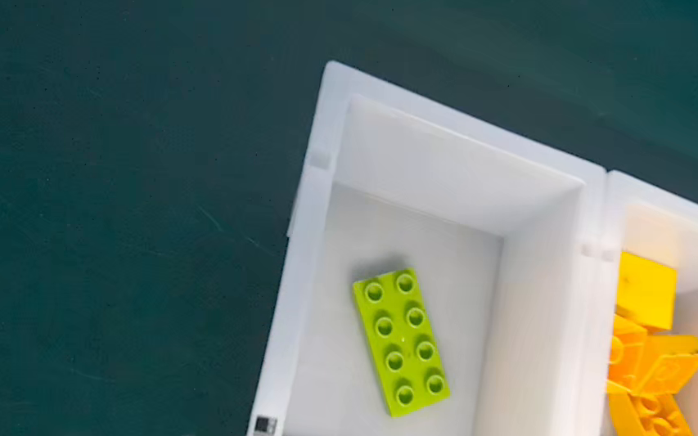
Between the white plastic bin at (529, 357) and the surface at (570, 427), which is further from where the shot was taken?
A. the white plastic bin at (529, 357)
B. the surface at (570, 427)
A

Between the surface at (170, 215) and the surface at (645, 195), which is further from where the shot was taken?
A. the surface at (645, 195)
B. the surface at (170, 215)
B

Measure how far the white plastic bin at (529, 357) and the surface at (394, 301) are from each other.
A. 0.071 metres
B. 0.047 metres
A

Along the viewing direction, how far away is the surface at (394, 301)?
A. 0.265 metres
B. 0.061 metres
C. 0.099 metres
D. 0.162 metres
A

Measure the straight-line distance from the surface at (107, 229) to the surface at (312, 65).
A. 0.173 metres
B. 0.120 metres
B

